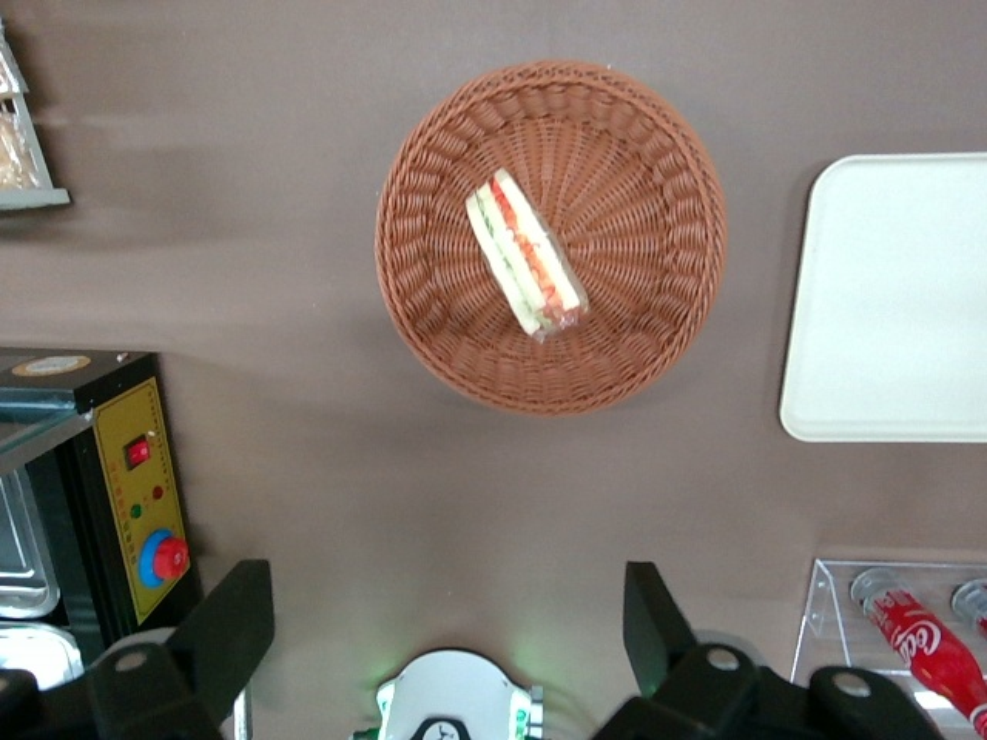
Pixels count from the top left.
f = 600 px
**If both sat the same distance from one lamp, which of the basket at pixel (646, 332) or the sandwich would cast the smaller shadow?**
the sandwich

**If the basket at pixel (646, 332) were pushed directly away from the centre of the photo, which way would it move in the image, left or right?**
right

